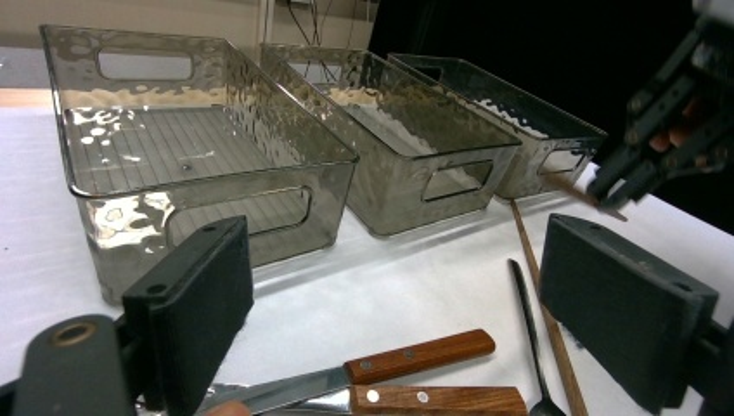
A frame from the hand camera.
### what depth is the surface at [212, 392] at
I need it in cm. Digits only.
17.8

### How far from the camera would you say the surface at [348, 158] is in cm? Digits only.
25.4

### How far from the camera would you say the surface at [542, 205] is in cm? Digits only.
42.6

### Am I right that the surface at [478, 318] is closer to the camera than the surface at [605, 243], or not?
no

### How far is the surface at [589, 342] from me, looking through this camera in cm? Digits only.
8.5

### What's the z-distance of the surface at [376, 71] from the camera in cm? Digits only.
51.8

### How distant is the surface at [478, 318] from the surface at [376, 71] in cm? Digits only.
37.4

